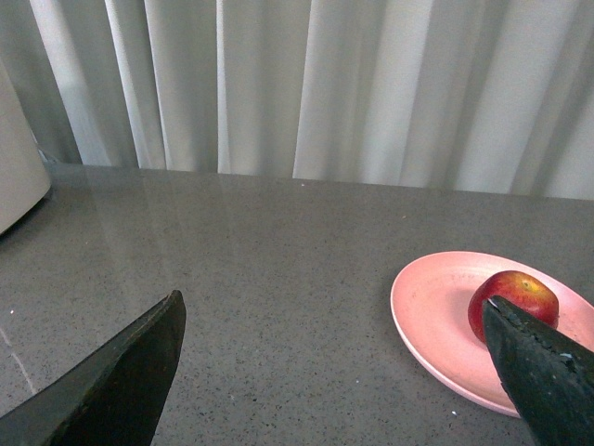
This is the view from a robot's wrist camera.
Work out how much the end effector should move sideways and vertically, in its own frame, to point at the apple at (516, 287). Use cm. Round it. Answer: 21 cm right; 16 cm down
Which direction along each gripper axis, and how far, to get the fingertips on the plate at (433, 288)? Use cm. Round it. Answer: 16 cm right; 23 cm down; 29 cm forward
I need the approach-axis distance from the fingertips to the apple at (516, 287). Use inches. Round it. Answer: 8 in
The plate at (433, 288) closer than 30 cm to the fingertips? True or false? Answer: false
